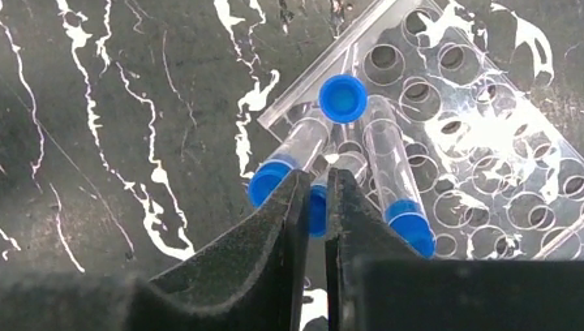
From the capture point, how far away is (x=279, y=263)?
0.328 ft

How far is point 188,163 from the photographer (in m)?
0.26

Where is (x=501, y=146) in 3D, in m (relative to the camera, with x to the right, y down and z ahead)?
(0.087, -0.008, 0.229)

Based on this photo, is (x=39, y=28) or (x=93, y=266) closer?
(x=39, y=28)

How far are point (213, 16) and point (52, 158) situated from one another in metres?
0.10

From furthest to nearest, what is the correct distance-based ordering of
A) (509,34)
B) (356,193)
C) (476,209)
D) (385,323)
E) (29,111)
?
(29,111) > (476,209) > (509,34) > (356,193) > (385,323)

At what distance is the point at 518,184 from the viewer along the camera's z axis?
0.23m

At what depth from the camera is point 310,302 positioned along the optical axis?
26.5 centimetres

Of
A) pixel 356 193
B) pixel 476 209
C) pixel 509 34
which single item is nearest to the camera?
pixel 356 193

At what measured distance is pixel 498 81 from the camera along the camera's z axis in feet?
0.73

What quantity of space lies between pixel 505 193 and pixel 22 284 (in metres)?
0.23

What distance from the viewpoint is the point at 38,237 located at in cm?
27.7

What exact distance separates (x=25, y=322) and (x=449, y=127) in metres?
0.21

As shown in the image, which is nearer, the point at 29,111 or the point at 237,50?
the point at 237,50

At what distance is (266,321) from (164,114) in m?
0.18

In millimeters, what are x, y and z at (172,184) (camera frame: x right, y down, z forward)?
(-52, 8, 259)

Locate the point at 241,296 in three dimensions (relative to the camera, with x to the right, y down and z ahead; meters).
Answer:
(-0.006, 0.015, 0.068)

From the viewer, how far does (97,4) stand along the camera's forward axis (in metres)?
0.24

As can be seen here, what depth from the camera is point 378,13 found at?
0.729 feet

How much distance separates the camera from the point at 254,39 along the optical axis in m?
0.23

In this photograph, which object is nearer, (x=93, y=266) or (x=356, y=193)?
(x=356, y=193)

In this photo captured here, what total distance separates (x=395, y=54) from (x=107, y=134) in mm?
131

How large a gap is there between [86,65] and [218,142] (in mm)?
65
